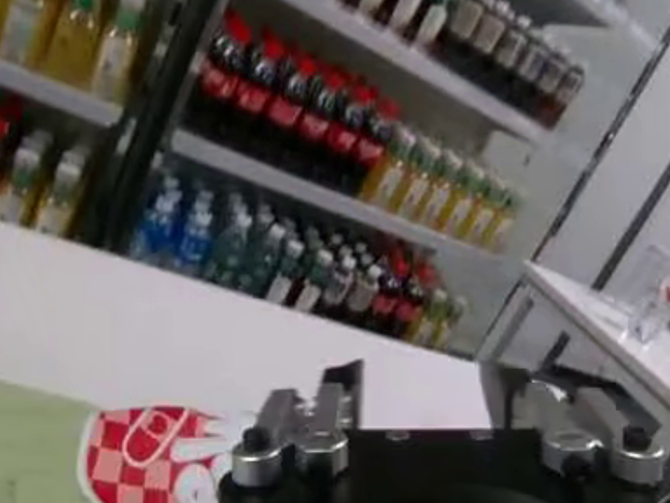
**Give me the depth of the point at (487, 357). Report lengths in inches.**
About 54.7 in

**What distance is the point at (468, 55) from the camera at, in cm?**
About 132.2 cm

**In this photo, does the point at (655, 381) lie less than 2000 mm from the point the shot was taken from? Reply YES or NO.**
YES

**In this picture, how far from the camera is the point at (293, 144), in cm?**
About 126.9 cm

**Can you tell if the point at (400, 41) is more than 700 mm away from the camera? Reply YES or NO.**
YES

